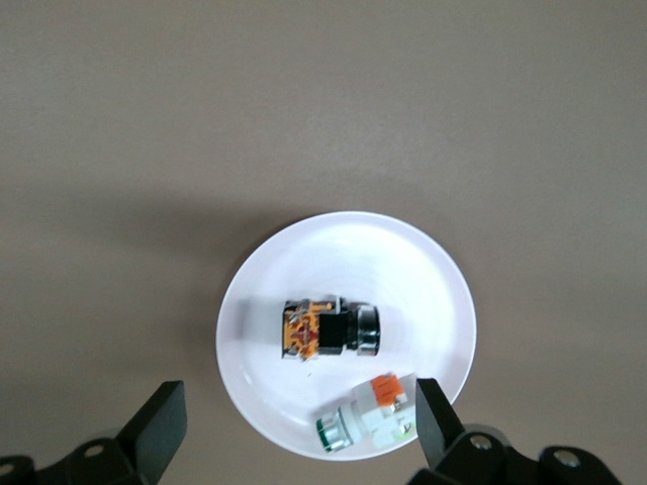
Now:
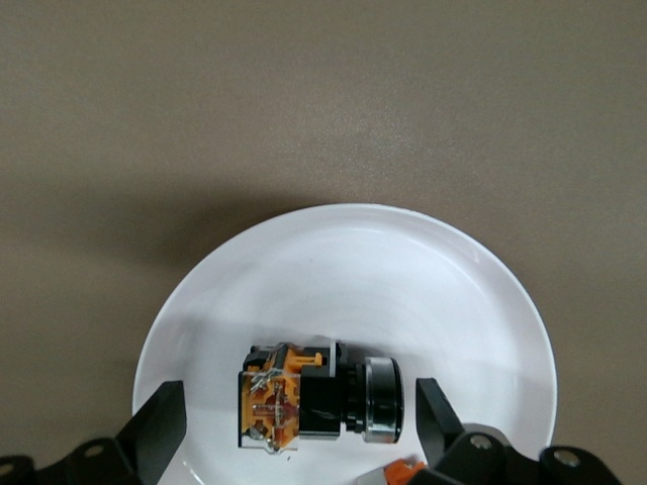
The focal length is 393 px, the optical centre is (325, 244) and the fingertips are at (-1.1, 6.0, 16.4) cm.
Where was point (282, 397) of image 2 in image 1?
[308, 327]
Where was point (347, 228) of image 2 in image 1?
[346, 226]
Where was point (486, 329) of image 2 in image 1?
[434, 291]
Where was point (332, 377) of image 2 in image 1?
[338, 314]
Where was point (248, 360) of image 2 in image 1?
[286, 307]
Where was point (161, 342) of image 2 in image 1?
[231, 298]
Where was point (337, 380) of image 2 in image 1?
[341, 317]
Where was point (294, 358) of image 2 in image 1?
[314, 306]
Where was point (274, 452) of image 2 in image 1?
[303, 361]
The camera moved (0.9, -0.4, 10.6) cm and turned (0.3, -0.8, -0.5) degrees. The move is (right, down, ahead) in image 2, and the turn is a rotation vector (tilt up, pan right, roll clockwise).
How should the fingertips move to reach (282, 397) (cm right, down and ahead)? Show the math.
Same point in image 1: (308, 327)
Lens distortion: small
Corrected for the turn = (308, 327) rotated by (-0.3, 0.8, 0.5) degrees = (313, 329)
Shift in y = 329 − 397 = -68 px
Pixels from centre = 329 − 244 = 85 px
Depth = (focal length × move down − pixels from centre × move ahead) ÷ shift = (393 × (-0.4) − 85 × 10.6) ÷ (-68) = (-157.2 − 901) ÷ (-68) = -1058.2 ÷ (-68) = 15.6 cm
Right of the camera = (x − centre x) × depth ÷ focal length = (282 − 325) × 15.6 ÷ 393 = -1.7 cm
Down from the camera = (y − centre y) × depth ÷ focal length = (397 − 244) × 15.6 ÷ 393 = 6.1 cm
From the fingertips = (right, down, depth) − fingertips = (-1.7, 6.1, 15.6) − (-1.1, 6.0, 16.4) = (-0.6, 0.1, -0.8) cm
Between the fingers? yes
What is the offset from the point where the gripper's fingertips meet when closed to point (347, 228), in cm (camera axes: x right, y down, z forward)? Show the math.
Same point in image 1: (346, 226)
Lens distortion: small
Corrected for the turn = (346, 226) rotated by (-0.3, 0.8, 0.5) degrees = (352, 228)
Shift in x = 352 − 347 = 5 px, too small to triangulate
Depth ≈ 16.9 cm
Right of the camera = (x − centre x) × depth ÷ focal length = (347 − 325) × 16.9 ÷ 393 = 0.9 cm
Down from the camera = (y − centre y) × depth ÷ focal length = (228 − 244) × 16.9 ÷ 393 = -0.7 cm
From the fingertips = (right, down, depth) − fingertips = (0.9, -0.7, 16.9) − (-1.1, 6.0, 16.4) = (2.0, -6.7, 0.5) cm
Between the fingers? no
